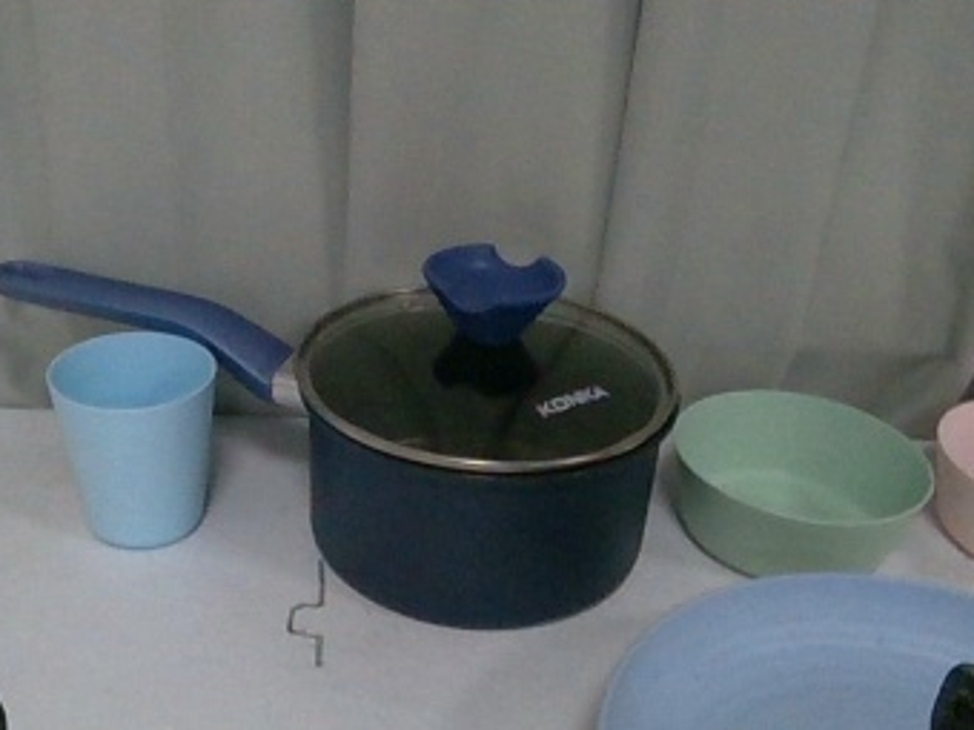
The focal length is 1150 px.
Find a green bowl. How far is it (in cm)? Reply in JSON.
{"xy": [792, 485], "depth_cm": 59.1}
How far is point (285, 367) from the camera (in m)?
0.545
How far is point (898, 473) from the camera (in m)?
0.549
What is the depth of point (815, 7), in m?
0.494
